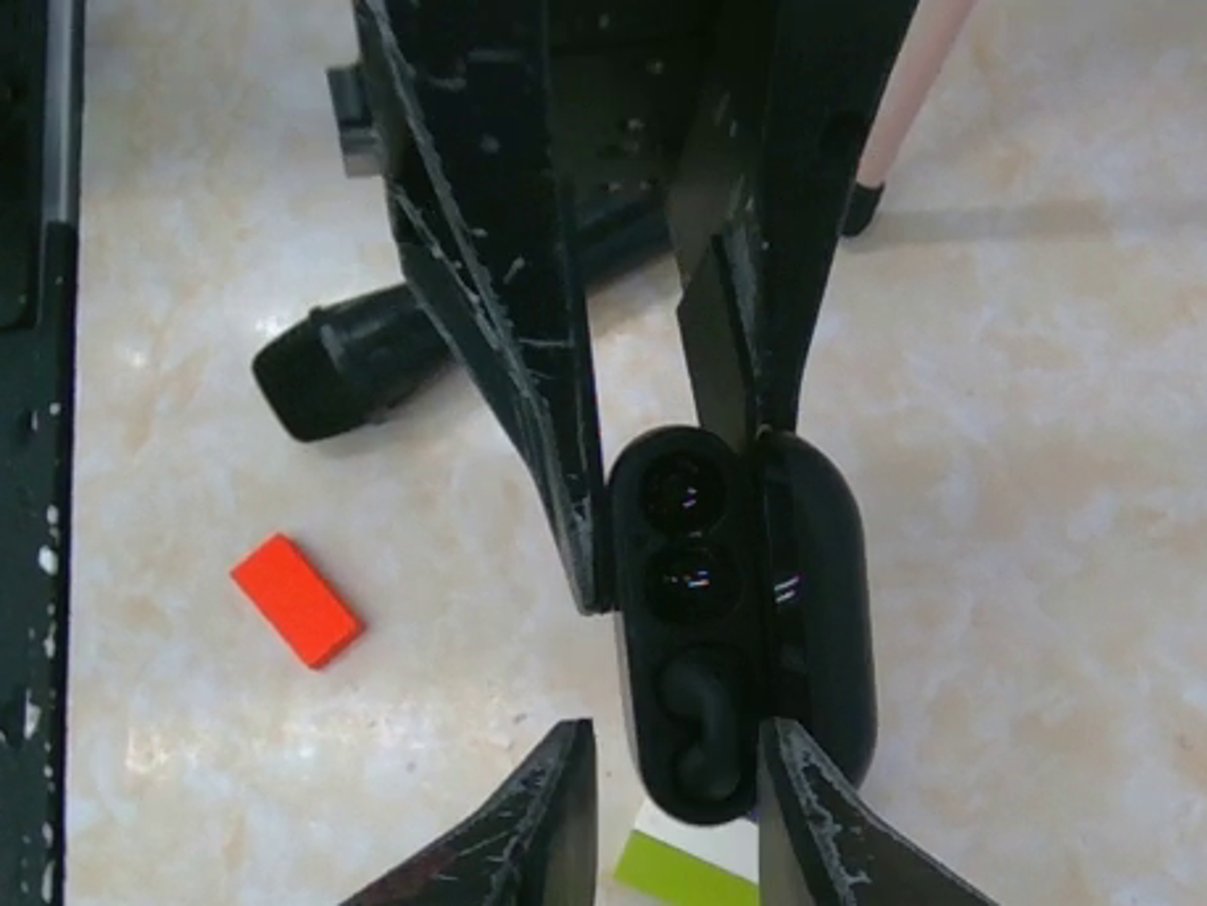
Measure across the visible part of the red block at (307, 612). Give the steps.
Real size ≈ 5.1 cm
Opposite edges: (255, 550), (338, 649)
Size in the image = √((338 - 255)² + (649 - 550)²) = 129 px
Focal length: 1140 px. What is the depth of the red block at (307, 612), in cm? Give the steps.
Distance = focal length × real size / size in the image = 1140 × 5.1 / 129 = 45.1 cm
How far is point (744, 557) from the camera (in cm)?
18.5
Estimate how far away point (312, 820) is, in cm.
43.8
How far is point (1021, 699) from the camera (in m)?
0.452
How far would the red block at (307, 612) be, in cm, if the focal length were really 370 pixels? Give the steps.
Distance = focal length × real size / size in the image = 370 × 5.1 / 129 = 14.6 cm
